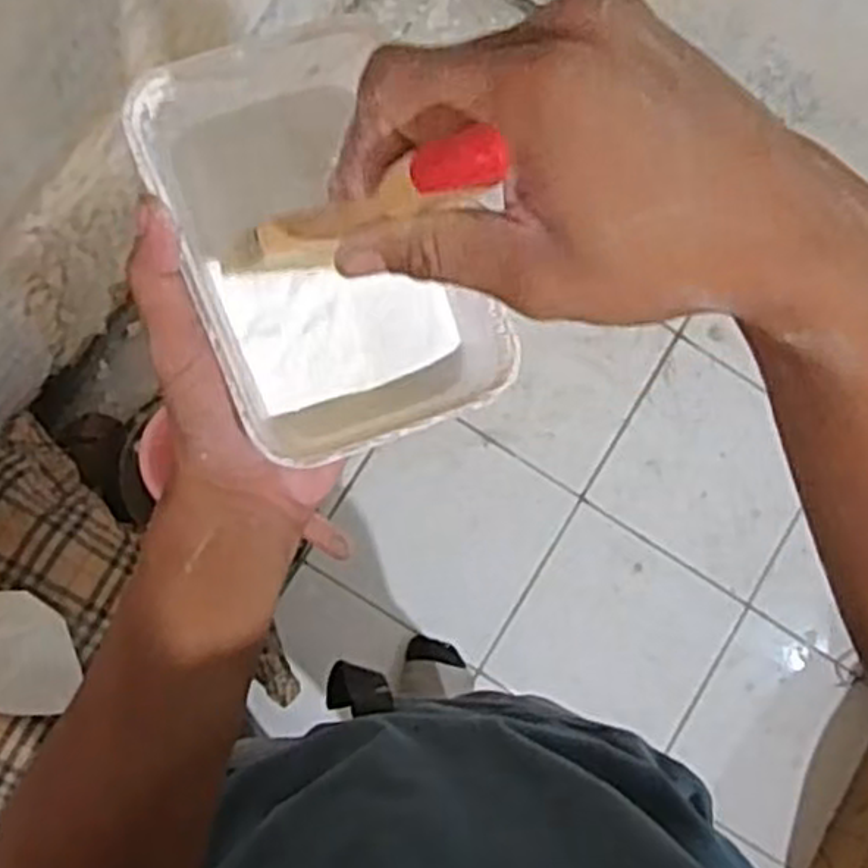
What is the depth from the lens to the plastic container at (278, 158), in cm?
42.8
